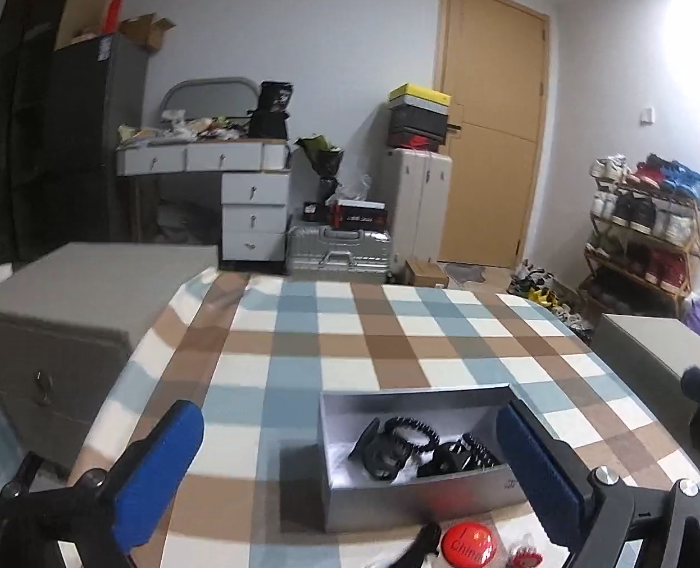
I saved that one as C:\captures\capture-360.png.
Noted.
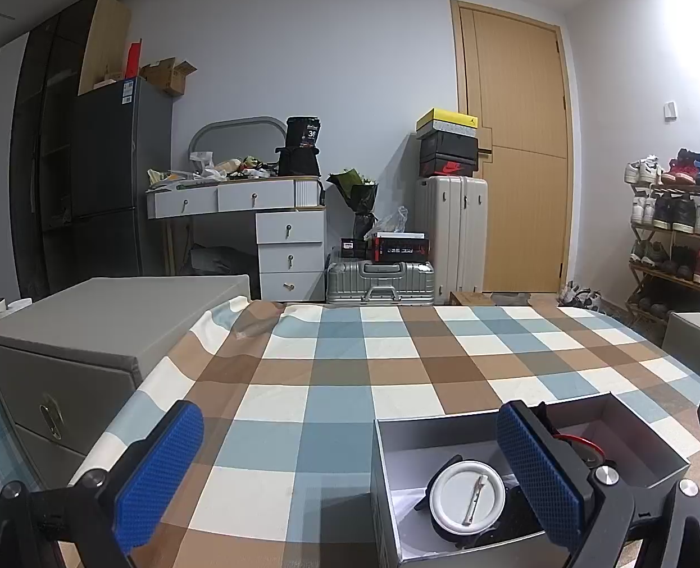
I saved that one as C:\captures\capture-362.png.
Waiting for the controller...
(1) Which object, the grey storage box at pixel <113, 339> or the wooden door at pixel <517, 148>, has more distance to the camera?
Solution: the wooden door
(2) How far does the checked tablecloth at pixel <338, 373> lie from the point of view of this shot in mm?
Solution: roughly 370 millimeters
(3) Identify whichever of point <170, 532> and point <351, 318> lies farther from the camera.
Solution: point <351, 318>
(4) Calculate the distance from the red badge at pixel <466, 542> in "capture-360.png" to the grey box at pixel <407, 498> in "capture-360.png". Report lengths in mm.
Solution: roughly 69 millimeters
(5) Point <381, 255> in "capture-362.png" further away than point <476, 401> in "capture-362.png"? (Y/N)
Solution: Y
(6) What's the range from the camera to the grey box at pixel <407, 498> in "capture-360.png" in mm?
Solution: roughly 195 millimeters
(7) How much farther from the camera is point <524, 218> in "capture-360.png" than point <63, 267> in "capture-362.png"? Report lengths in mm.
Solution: 660 millimeters
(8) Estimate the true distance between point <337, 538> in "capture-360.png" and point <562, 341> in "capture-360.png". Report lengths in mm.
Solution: roughly 514 millimeters
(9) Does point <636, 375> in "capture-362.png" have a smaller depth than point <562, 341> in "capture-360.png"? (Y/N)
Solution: Y
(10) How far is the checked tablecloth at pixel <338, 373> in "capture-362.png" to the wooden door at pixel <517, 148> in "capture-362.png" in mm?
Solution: roughly 2274 millimeters
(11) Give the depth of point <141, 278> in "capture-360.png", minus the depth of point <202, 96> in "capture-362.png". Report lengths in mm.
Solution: -1406 millimeters
